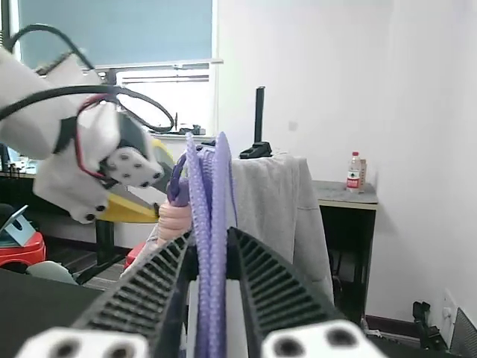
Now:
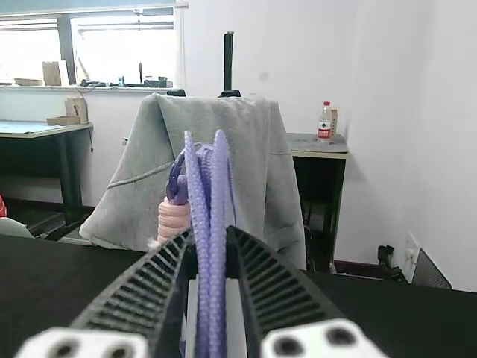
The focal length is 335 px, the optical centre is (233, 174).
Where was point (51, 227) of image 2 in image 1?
[83, 266]
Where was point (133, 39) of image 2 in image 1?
[171, 91]
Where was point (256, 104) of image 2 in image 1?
[286, 163]
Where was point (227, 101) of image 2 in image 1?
[259, 162]
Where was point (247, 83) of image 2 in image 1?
[277, 133]
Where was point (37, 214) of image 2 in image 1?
[72, 253]
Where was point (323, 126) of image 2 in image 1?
[352, 176]
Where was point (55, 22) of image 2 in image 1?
[103, 76]
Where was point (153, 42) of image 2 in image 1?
[189, 94]
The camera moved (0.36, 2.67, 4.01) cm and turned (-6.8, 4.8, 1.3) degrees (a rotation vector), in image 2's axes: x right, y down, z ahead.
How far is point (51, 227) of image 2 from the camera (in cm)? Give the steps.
Match in image 1: (83, 266)
Lens distortion: small
Corrected for the turn = (83, 266) rotated by (6.8, -4.8, -1.3) degrees = (54, 231)
Shift in y = 231 - 227 = 4 px, too small to triangulate
Estimated depth ≈ 200.0 cm
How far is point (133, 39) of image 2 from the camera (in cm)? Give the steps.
Match in image 1: (171, 91)
Lens distortion: small
Corrected for the turn = (171, 91) rotated by (6.8, -4.8, -1.3) degrees = (136, 47)
Shift in y = 47 - 39 = 8 px, too small to triangulate
Estimated depth ≈ 204.1 cm
